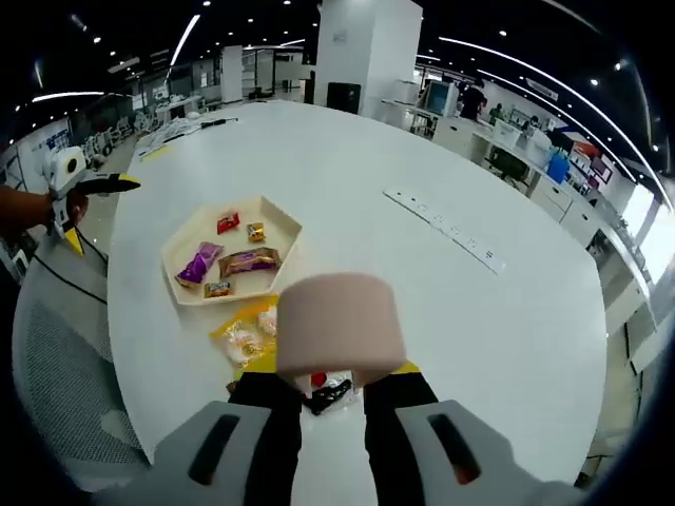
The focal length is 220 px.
Input: What is the Euclidean distance between the point at (222,268) and the point at (296,75)?
A: 14996 millimetres
B: 6913 millimetres
C: 3187 millimetres
D: 32532 millimetres
Output: B
Input: Tell me if the point at (426,163) is nearer to the camera than 1000 millimetres.
A: Yes
B: No
Output: A
Input: The point at (283,189) vs the point at (296,75), which is nearer the lens?
A: the point at (283,189)
B: the point at (296,75)
Output: A
Input: How far off is the point at (216,134) from whoever took this picture?
A: 328 millimetres
B: 765 millimetres
C: 501 millimetres
D: 1170 millimetres
Output: B
Input: Tell me the distance between the camera and the point at (222,268).
A: 416 millimetres
B: 637 millimetres
C: 271 millimetres
D: 177 millimetres
Output: C
Input: Range to the point at (504,219)?
A: 458 millimetres
B: 975 millimetres
C: 2074 millimetres
Output: A
Input: Estimate the distance that separates the point at (283,189) and the point at (504,219).
A: 558 millimetres
B: 234 millimetres
C: 361 millimetres
Output: A
